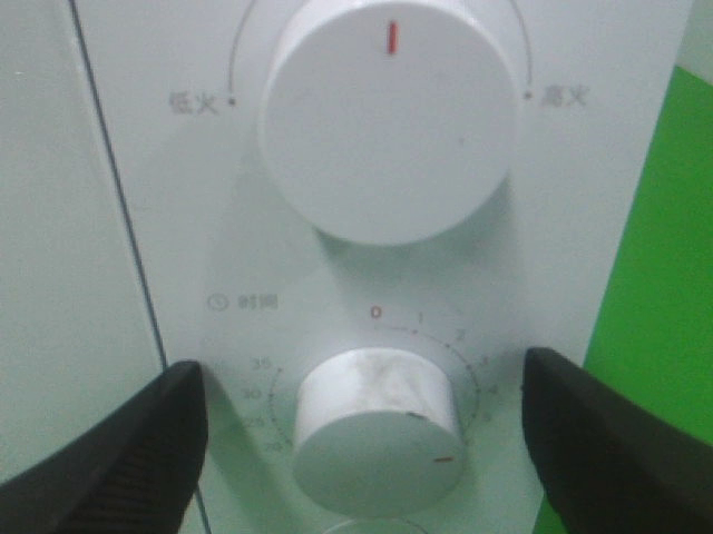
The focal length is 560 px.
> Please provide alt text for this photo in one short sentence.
Two dark gripper fingers face a white appliance control panel with two round white knobs and Chinese labels.
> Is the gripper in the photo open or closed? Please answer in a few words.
The gripper is open.
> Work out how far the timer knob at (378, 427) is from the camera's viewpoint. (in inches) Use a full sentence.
Along the camera's viewing axis, the timer knob at (378, 427) is 4.4 in out.
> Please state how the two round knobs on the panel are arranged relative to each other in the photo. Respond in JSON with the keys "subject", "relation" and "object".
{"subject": "smaller white knob", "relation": "below", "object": "larger white knob"}
